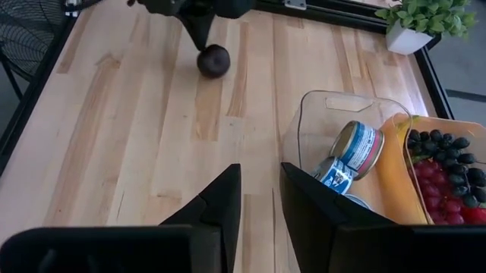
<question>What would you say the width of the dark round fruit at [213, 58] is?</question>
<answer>55 mm</answer>
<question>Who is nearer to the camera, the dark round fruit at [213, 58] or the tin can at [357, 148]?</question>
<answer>the tin can</answer>
